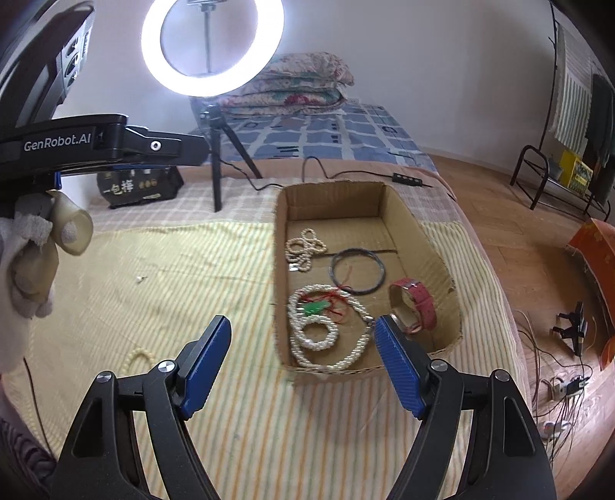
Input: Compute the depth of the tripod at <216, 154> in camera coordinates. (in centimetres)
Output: Approx. 38.6 centimeters
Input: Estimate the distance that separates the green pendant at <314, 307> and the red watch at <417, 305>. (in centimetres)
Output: Approx. 11.0 centimeters
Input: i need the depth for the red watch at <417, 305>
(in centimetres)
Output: Approx. 19.3 centimeters
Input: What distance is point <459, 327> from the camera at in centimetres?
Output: Approx. 17.3 centimeters
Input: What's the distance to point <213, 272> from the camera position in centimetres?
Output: Approx. 30.7 centimeters
